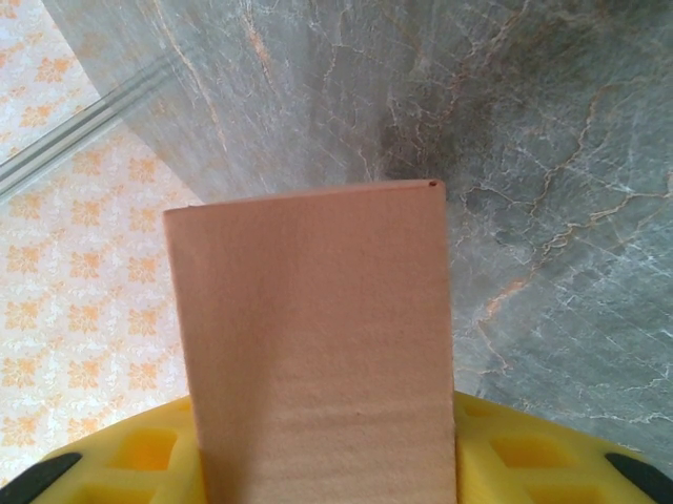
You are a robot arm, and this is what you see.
Question: Tell me how far into the scene the spot at [88, 20] sits, measured from the camera.
Answer: I'd say 39.4 centimeters.

Question: How far does the camera sit from the spot at [468, 442]?
Answer: It's about 6.5 centimeters away.

Question: Quick one: depth of the spot at [610, 89]?
Answer: It's about 9.7 centimeters away.

Question: Between the spot at [525, 97] and the spot at [428, 285], what's closest to the camera?
Answer: Should be the spot at [428, 285].

Question: Report the point-to-point distance between the spot at [610, 89] and the spot at [451, 147].
Answer: It's about 6.0 centimeters.

